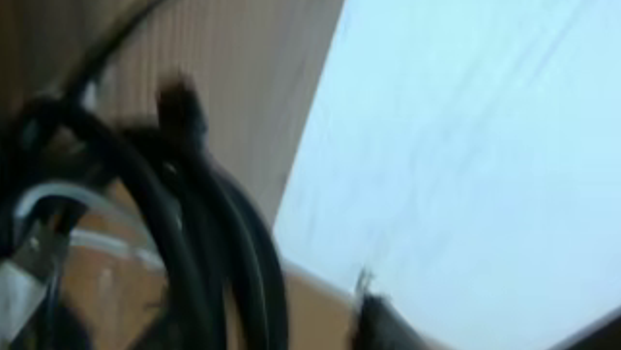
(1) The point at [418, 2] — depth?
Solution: About 496 mm.
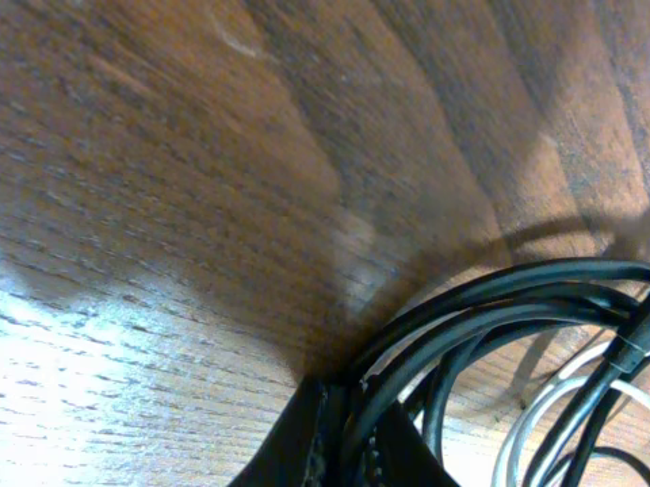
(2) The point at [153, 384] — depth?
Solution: About 80 mm.
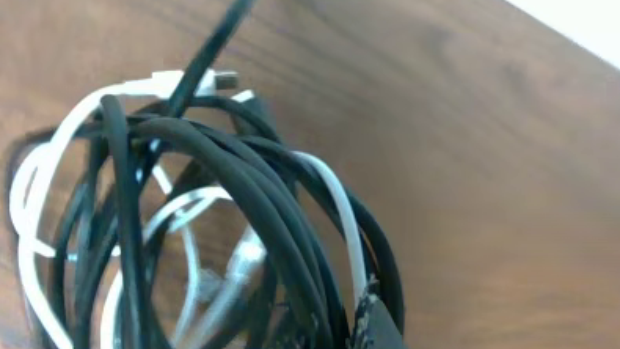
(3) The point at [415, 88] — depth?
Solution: About 339 mm.
